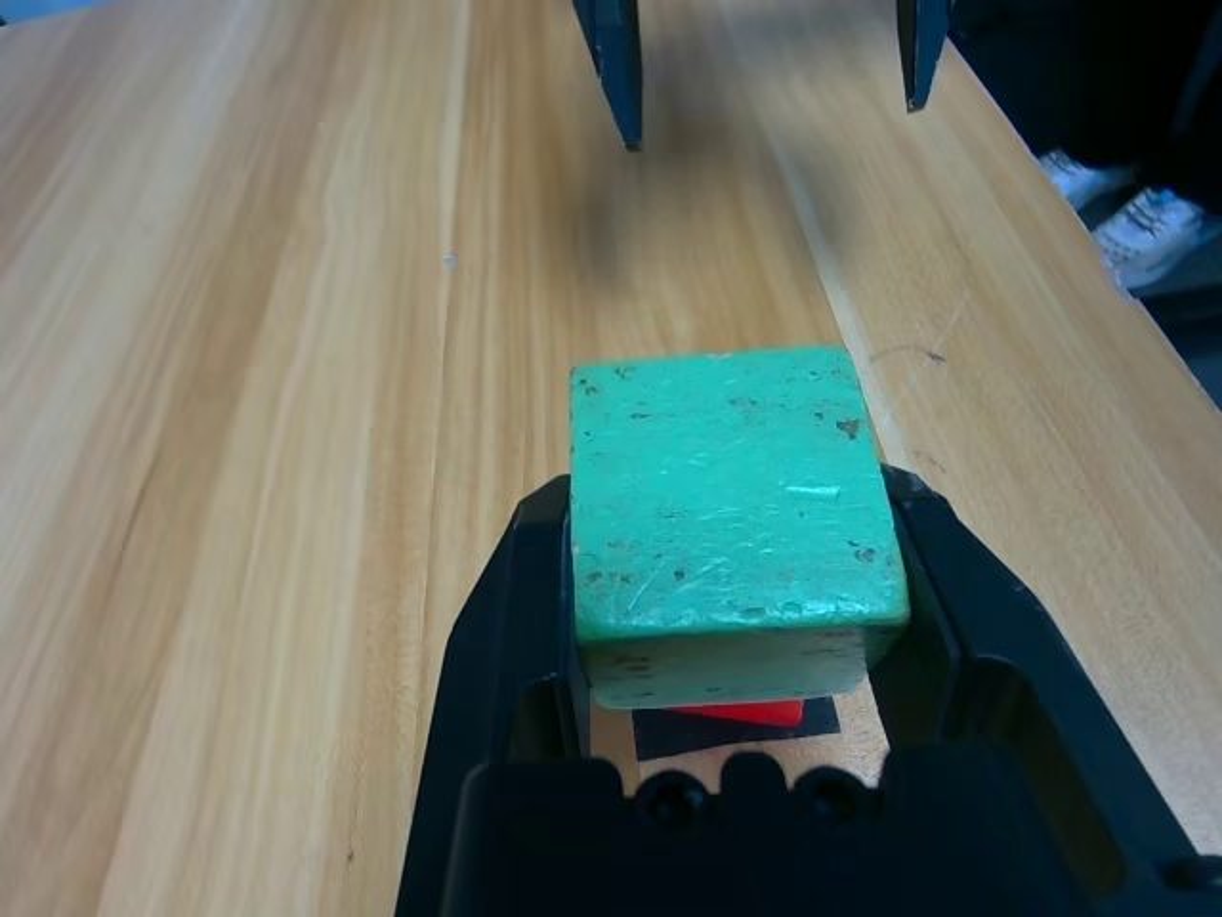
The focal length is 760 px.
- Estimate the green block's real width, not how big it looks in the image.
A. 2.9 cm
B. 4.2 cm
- B
